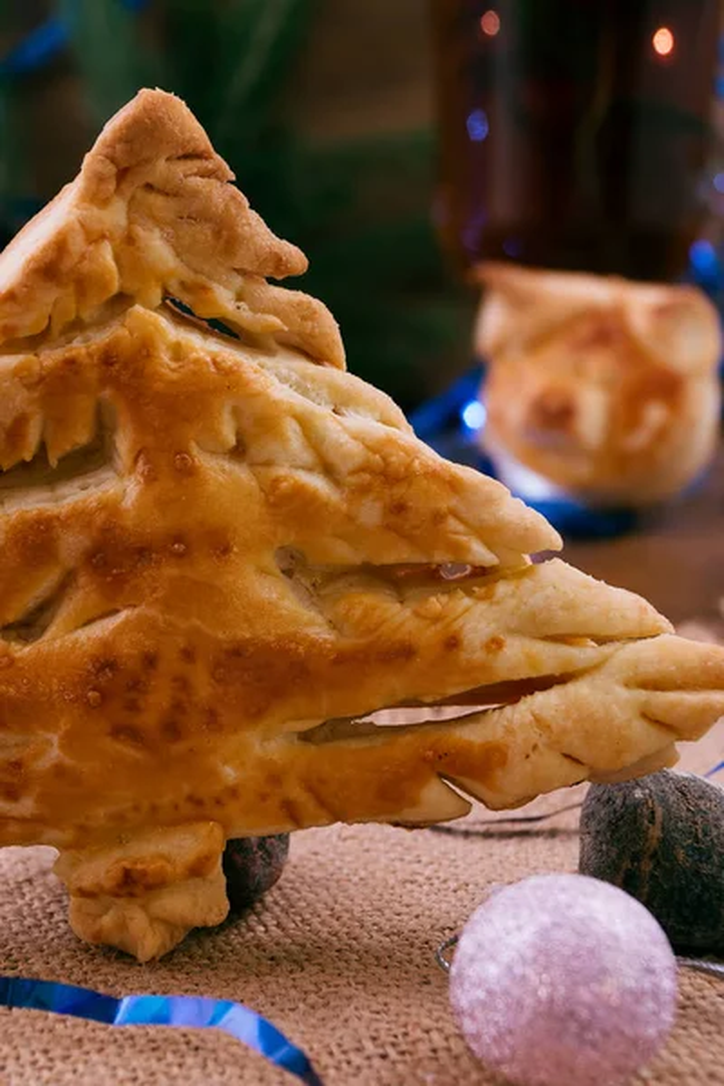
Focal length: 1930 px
Q1. Which object, the blurred pastry in background located at (598, 382) or point (408, 100), has more distance to the camera?
A1. Point (408, 100).

Q2. At what distance from the camera does point (659, 335) appear? Roughly is fine.
A2. 0.63 m.

Q3. I want the depth gap: how far behind point (145, 855) is point (552, 196)? Roughly is fine.
A3. 0.22 m.

Q4. how far is it the blurred pastry in background located at (598, 382) to point (552, 196)
Roughly is fine.
A4. 0.10 m.

